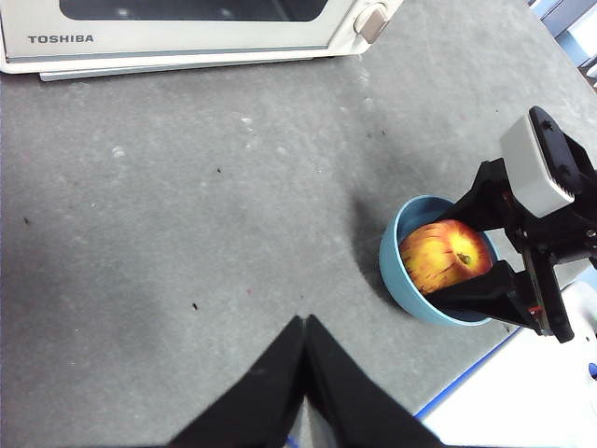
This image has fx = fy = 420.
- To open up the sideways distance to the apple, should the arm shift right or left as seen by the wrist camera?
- Left.
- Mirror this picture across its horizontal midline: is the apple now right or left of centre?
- Right.
